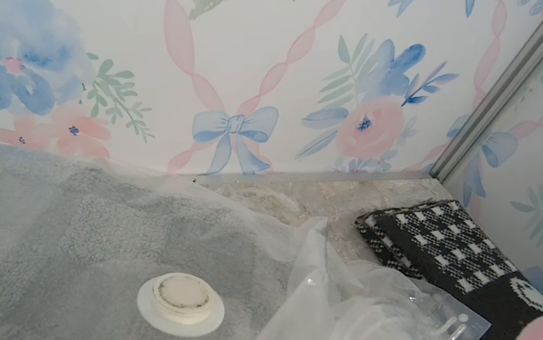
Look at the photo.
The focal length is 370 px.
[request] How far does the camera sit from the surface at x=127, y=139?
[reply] 51.9 cm
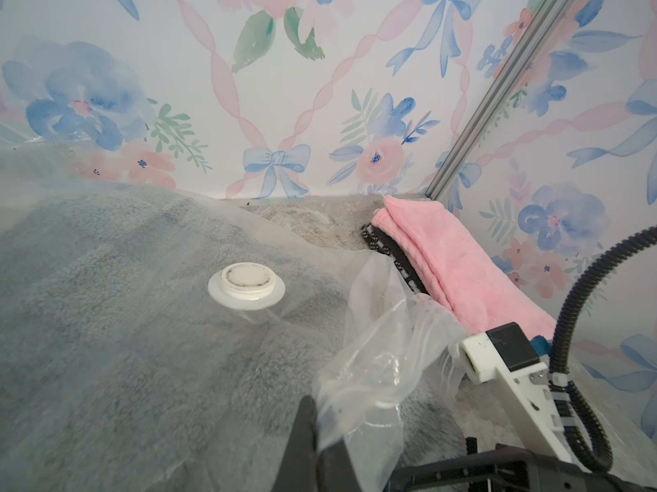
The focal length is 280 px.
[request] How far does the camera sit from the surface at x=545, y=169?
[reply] 62.7 cm
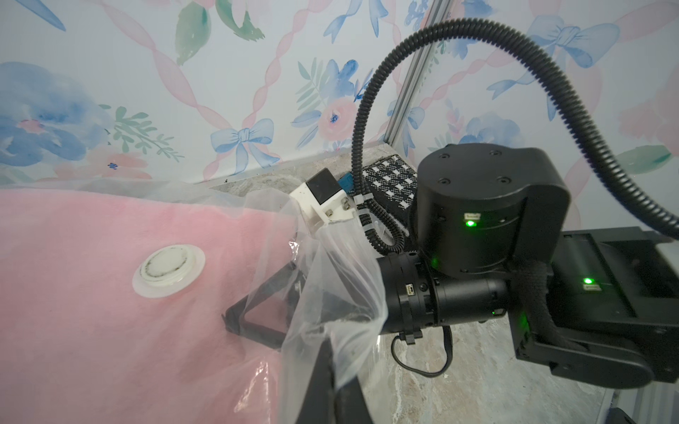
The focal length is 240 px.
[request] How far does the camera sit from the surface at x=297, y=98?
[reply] 55.2 cm
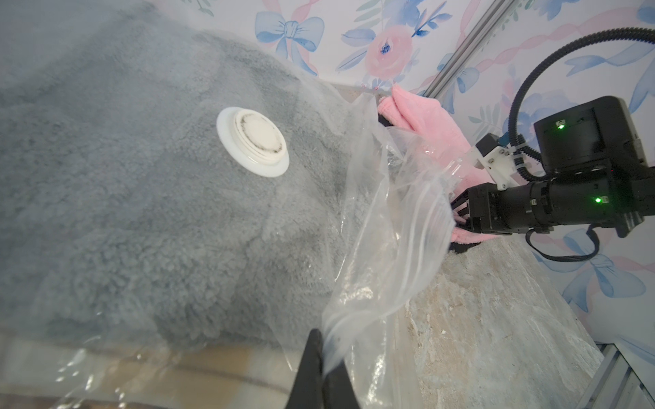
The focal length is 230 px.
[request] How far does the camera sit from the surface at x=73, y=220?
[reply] 10.1 cm
